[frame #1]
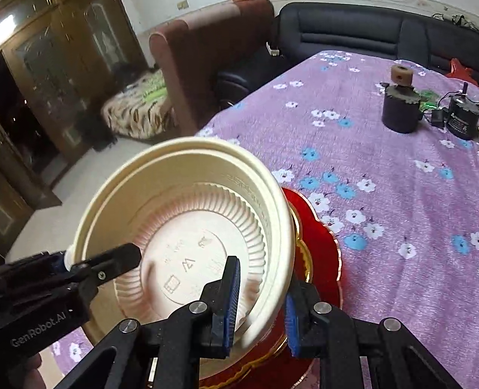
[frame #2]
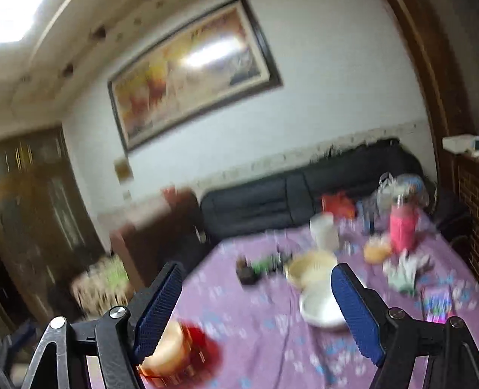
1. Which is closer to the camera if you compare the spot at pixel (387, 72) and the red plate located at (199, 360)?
the red plate located at (199, 360)
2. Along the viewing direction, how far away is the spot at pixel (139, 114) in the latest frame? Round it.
235 centimetres
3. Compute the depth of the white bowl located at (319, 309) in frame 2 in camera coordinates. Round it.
48 centimetres
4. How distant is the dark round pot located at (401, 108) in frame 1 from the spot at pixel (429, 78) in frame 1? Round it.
27 centimetres
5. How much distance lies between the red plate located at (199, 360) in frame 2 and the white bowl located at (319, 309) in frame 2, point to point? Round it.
31 centimetres
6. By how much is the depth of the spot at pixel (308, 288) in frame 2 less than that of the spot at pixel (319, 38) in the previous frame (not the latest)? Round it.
64 centimetres
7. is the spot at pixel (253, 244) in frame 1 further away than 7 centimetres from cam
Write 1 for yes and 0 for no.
1
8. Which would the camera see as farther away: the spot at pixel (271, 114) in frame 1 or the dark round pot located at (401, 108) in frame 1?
the spot at pixel (271, 114) in frame 1
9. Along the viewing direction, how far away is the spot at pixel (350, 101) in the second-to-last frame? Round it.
35 centimetres
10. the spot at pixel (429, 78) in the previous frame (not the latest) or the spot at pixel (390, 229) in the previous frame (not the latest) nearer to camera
the spot at pixel (390, 229) in the previous frame (not the latest)
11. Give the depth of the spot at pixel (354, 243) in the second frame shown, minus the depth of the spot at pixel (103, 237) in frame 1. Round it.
54 centimetres
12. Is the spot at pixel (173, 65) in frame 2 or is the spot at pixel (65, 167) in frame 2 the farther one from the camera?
the spot at pixel (65, 167) in frame 2
